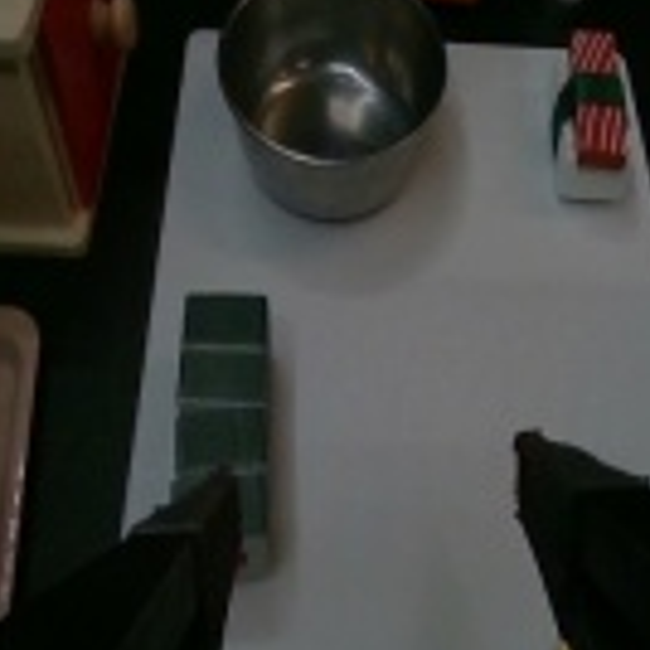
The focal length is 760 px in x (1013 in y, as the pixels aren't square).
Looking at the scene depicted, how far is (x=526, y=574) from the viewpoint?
323mm

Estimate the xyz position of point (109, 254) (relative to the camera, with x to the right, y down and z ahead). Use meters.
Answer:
(-0.112, -0.027, 0.403)

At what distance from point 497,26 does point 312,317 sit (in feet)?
0.67

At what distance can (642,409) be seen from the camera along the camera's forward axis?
1.181 feet

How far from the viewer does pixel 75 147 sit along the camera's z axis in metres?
0.38

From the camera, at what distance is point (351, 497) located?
0.34m

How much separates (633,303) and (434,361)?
11.0 centimetres

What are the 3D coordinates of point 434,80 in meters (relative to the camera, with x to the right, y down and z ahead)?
(0.060, -0.100, 0.418)

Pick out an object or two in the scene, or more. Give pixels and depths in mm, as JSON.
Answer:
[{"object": "cutting board", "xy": [419, 322], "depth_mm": 382}]

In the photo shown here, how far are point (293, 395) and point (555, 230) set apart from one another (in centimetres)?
16.0

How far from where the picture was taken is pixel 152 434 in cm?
35.7

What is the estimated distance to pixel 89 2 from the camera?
0.40 meters

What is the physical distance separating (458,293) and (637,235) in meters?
0.11

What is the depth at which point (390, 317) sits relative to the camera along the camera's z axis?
38.4 centimetres

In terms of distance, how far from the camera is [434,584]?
322mm

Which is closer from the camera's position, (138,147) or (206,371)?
(206,371)

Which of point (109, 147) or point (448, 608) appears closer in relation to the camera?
point (448, 608)
